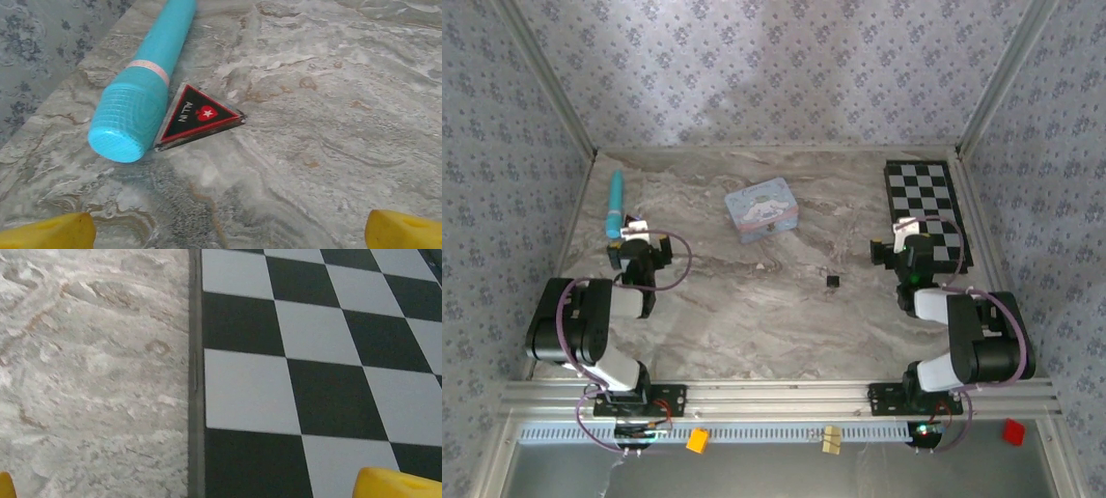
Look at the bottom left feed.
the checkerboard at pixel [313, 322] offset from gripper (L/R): Right 7.0 centimeters
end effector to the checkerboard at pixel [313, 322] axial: 10.5 centimeters
